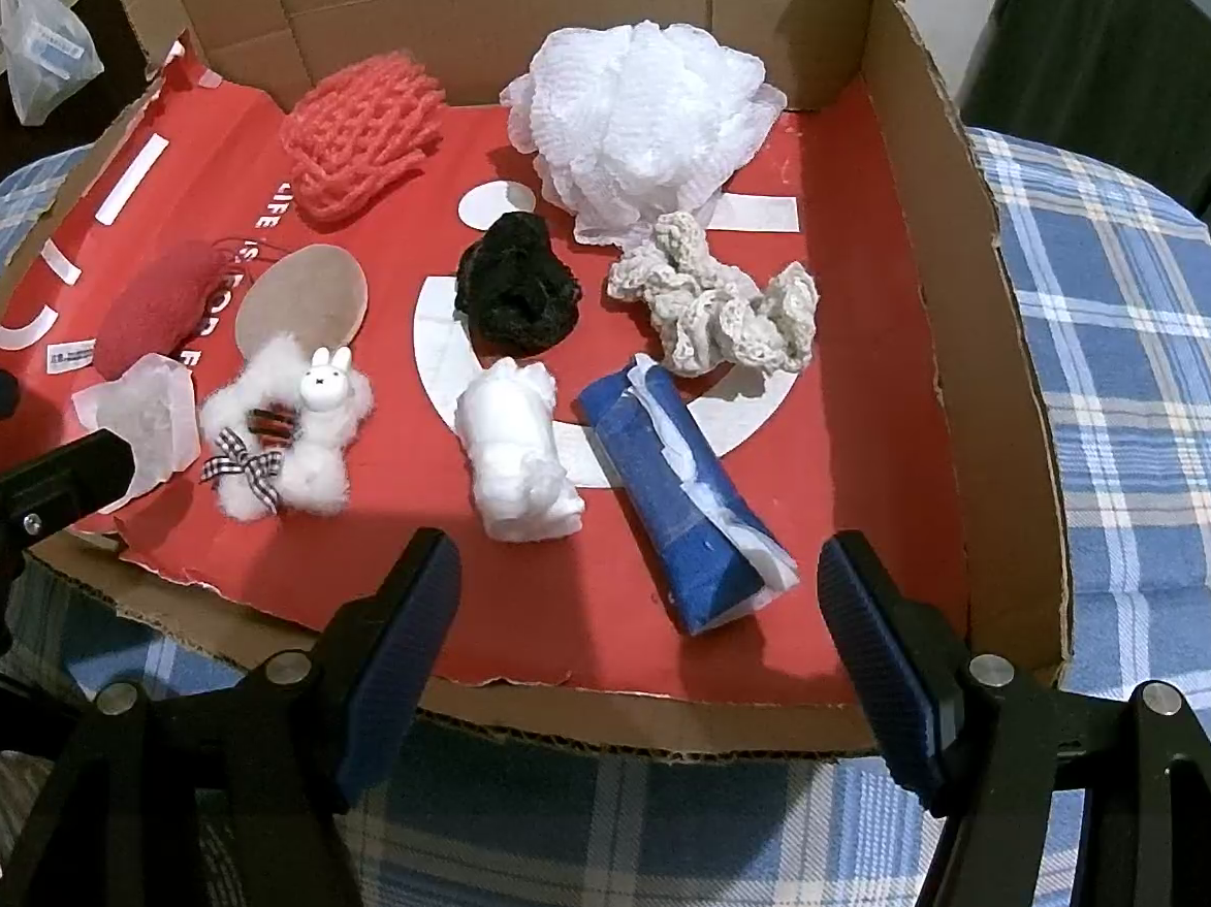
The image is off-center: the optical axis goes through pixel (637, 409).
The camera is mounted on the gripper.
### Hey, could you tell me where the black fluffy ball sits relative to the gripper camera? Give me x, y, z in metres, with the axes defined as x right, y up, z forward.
(-0.036, 0.025, 0.189)

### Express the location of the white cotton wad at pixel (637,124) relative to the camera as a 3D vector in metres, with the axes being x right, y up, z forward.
(0.001, 0.080, 0.193)

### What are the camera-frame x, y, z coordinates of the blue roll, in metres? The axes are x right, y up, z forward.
(0.021, -0.044, 0.150)

